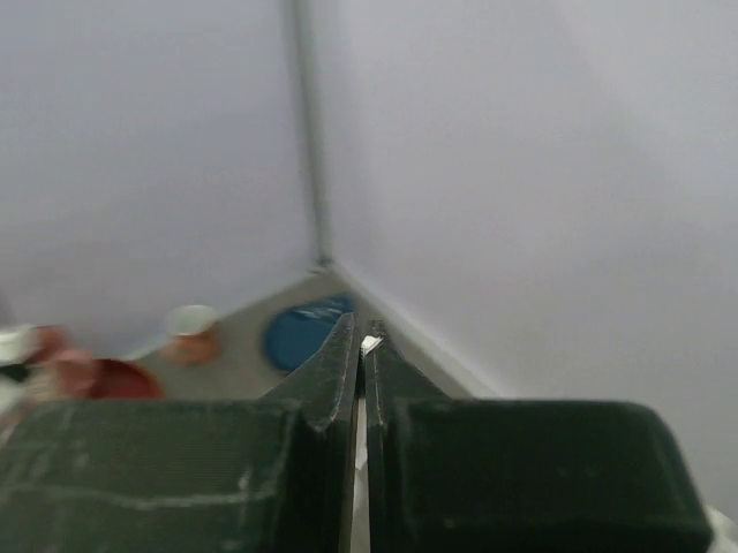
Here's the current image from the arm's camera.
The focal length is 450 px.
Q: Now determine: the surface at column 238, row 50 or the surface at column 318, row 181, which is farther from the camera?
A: the surface at column 318, row 181
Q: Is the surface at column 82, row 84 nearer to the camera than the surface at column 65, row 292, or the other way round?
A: the surface at column 82, row 84
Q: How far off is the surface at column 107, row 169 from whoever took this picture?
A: 27.0 inches
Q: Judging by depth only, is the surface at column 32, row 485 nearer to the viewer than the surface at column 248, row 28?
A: yes
